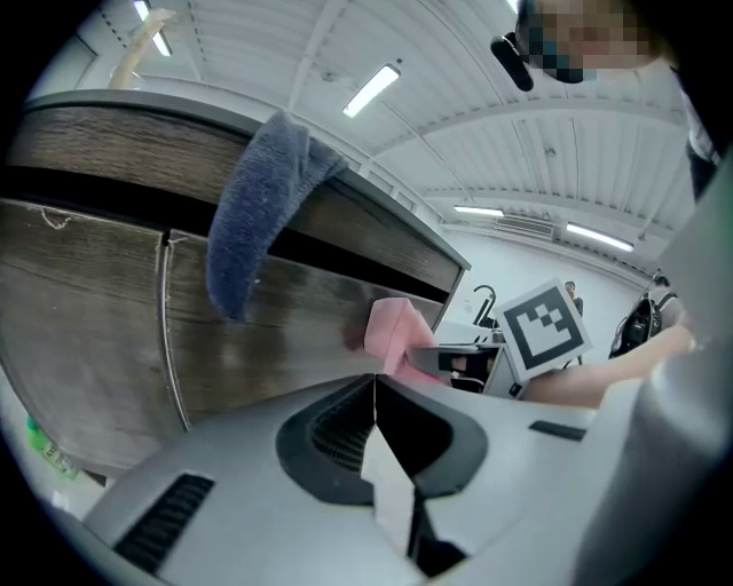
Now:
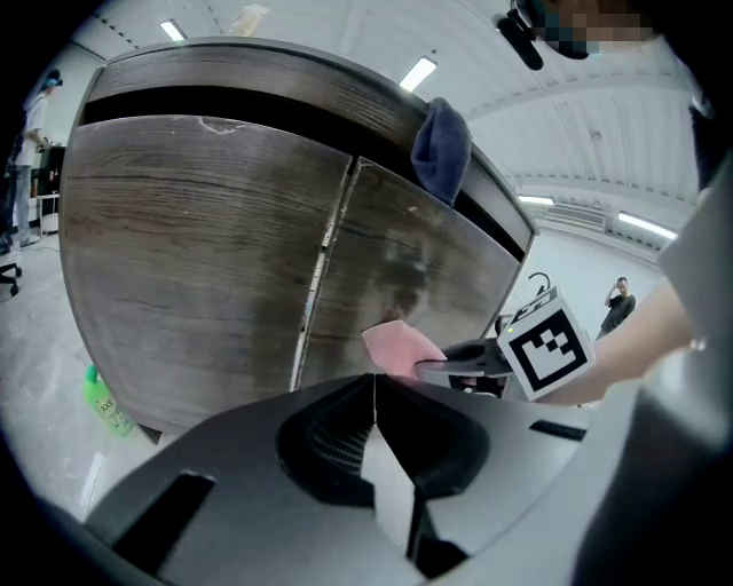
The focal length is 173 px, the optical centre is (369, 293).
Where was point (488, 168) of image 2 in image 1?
[381, 202]
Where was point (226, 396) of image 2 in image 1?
[143, 450]
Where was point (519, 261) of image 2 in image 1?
[442, 301]
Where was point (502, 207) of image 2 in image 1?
[408, 250]
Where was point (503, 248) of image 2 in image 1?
[415, 295]
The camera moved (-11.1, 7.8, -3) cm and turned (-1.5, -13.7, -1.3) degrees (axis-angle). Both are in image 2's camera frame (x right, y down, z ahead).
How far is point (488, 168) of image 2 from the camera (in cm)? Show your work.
Same point in image 1: (381, 202)
Lens distortion: too large to triangulate
Depth ≈ 17.7 cm
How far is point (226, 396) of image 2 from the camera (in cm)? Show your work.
Same point in image 1: (143, 450)
Lens distortion: too large to triangulate
Depth ≈ 19.2 cm
